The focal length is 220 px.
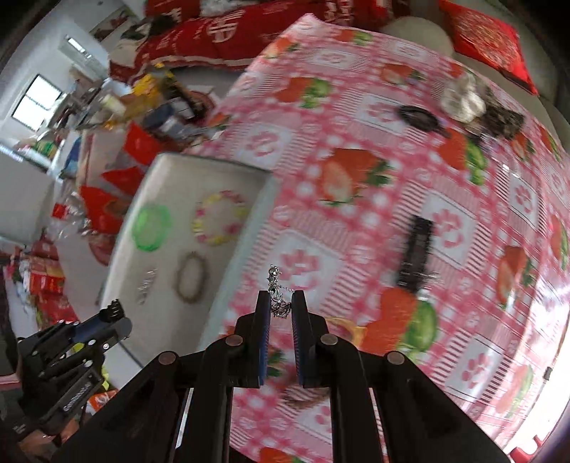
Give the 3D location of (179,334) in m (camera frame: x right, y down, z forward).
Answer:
(-0.129, 0.119, 0.244)

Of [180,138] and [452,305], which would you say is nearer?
[452,305]

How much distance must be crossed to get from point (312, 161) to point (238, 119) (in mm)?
157

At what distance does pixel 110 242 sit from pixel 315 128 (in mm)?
723

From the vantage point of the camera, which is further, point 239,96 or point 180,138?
point 180,138

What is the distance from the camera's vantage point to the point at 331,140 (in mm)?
252

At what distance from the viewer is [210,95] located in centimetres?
93.9

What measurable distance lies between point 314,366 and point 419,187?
0.23 meters

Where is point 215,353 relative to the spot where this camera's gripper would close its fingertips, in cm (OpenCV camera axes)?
(-2.3, 0.1, -6.3)

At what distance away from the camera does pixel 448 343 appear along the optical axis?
16.4 centimetres

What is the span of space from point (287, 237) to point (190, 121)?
62.7cm

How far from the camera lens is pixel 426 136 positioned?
218 millimetres

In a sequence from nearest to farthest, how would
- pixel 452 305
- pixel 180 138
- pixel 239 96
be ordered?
1. pixel 452 305
2. pixel 239 96
3. pixel 180 138

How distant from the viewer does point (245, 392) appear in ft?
0.70

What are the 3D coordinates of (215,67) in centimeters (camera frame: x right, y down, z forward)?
(-43.5, -119.2, 108.9)

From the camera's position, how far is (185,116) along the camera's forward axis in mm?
580

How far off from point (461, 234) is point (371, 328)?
0.15 metres

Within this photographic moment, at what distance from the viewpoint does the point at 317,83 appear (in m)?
0.28

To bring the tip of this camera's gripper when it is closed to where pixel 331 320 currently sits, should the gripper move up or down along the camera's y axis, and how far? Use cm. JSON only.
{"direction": "down", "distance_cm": 4.2}

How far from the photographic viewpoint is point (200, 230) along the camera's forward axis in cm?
26.4

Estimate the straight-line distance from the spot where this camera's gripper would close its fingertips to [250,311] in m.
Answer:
0.12

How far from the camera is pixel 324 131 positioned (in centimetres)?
25.8

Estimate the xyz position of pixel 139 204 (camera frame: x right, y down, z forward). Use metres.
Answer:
(-0.221, -0.061, 0.293)

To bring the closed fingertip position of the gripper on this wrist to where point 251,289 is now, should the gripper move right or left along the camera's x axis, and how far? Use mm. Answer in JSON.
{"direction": "left", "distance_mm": 32}

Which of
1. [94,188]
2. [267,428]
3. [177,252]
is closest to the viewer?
[267,428]

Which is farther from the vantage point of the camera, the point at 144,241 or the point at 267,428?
the point at 144,241

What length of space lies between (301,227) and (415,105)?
25.8 centimetres
